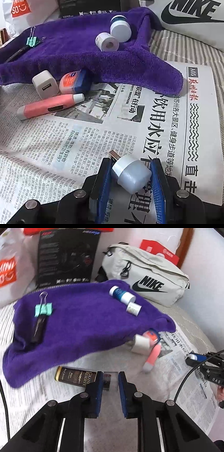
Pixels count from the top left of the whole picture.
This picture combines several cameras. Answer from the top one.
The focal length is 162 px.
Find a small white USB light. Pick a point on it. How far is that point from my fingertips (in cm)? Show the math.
Where the fingertips would meet: at (132, 166), depth ≈ 12.9 cm
Small white USB light: at (131, 174), depth ≈ 10.1 cm
Forward = object depth - fingertip depth = 10.1 - 12.9 = -2.8 cm
Right of the fingertips ≈ -0.1 cm
Down from the fingertips ≈ -0.2 cm
Distance = √(forward² + right² + down²) = √((-2.8)² + (-0.1)² + (-0.2)²) = 2.8 cm
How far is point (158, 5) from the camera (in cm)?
26.3
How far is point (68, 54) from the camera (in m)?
0.178
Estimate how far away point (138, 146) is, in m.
0.138
